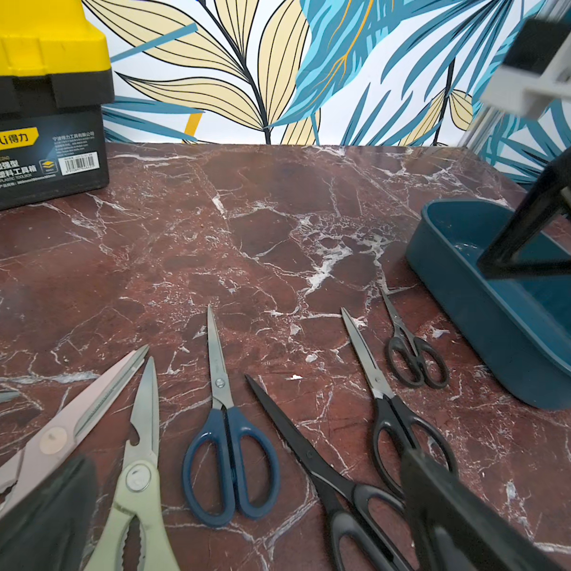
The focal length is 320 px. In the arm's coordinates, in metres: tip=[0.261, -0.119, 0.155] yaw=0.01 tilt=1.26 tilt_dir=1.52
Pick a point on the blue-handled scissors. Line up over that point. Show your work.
Blue-handled scissors: at (227, 427)
Spot straight below the gripper: (200, 547)
Gap right in the image ≈ 0.013 m
Gap up in the image ≈ 0.067 m
Image right, in the arm's axes = (cos(yaw), sin(yaw)) = (cos(0.01), sin(0.01)) = (1.000, 0.010)
Image up, in the arm's axes = (-sin(yaw), cos(yaw)) = (-0.010, 1.000)
Move = gap right × image right + gap up × image up = 0.013 × (1.000, 0.010) + 0.067 × (-0.010, 1.000) = (0.012, 0.067) m
New position = tip + move = (0.261, -0.119) + (0.012, 0.067) = (0.273, -0.052) m
Length of the move = √(0.012² + 0.067²) = 0.068 m
Lined up to begin with (within 0.02 m)? 0.068 ≥ 0.02, so no
